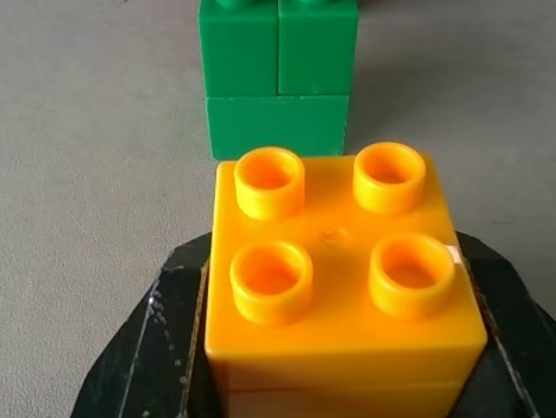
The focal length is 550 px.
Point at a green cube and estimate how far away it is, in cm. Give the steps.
Position in the image: (317, 0)
Endpoints: (280, 13), (358, 12)
Apparent size = sqrt((358 - 280)^2 + (13 - 12)^2) = 78 px
True size: about 1.5 cm
Distance from the camera = focal length * true size / apparent size = 550 * 1.5 / 78 = 10.6 cm
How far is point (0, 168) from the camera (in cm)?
13.5
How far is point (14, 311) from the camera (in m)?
0.109
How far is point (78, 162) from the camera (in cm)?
13.5
